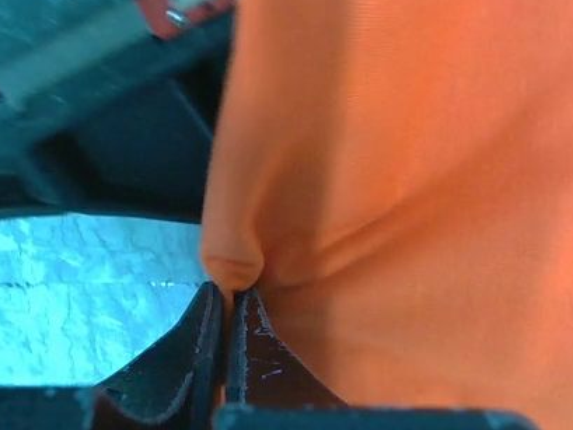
camera depth of the spot at pixel (471, 158) (centimetres) = 15.1
camera depth of the spot at pixel (440, 133) (centimetres) = 14.9
camera depth of the spot at pixel (388, 6) (centimetres) = 12.8
camera depth of the spot at pixel (37, 360) (centimetres) = 18.9
camera depth of the spot at pixel (562, 297) (centimetres) = 15.2
camera depth of the spot at pixel (346, 227) (centimetres) = 15.0
the spot at pixel (426, 226) range from camera (centimetres) = 15.5
real distance the spot at pixel (440, 133) to the spot at pixel (562, 297) (centimetres) = 5.6
